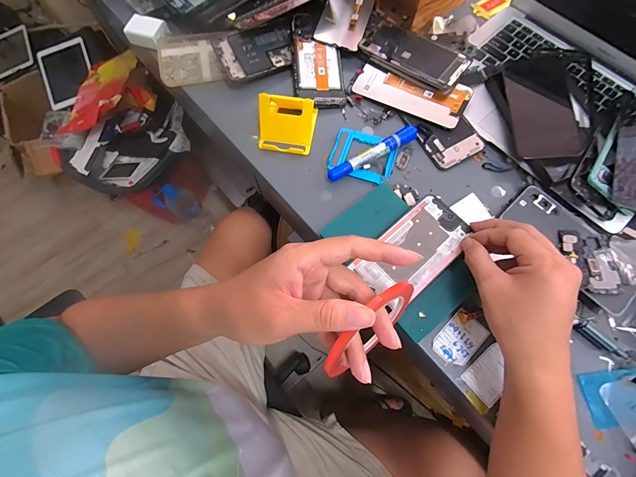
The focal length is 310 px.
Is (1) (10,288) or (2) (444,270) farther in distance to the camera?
(1) (10,288)

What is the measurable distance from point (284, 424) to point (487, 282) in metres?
0.467

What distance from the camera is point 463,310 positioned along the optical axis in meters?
0.349

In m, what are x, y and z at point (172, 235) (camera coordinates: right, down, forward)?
(-0.552, -0.011, 1.159)

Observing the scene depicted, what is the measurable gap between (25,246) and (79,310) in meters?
1.167

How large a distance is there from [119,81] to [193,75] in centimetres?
53.8

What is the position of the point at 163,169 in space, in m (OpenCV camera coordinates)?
(-0.434, -0.194, 0.858)

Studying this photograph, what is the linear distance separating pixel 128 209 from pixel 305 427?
1.065m

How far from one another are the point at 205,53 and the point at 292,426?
64.7cm

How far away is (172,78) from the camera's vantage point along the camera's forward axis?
1.490 ft

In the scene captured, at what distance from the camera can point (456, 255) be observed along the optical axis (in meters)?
0.349

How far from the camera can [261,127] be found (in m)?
0.410

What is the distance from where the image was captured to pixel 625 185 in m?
0.362

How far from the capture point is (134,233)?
3.786ft

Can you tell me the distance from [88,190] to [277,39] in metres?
1.133

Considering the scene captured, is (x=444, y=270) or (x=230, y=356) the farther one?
(x=230, y=356)

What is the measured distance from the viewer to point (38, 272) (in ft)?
3.669

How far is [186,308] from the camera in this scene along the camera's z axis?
26.4cm

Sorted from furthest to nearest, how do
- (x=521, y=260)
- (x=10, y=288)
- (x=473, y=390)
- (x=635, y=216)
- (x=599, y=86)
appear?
(x=10, y=288)
(x=599, y=86)
(x=635, y=216)
(x=473, y=390)
(x=521, y=260)

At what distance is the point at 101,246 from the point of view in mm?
1144

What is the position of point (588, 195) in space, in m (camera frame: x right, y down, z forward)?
(0.326, -0.052, 0.369)

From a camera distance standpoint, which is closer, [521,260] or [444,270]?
[521,260]

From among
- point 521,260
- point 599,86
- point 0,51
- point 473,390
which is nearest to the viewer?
point 521,260
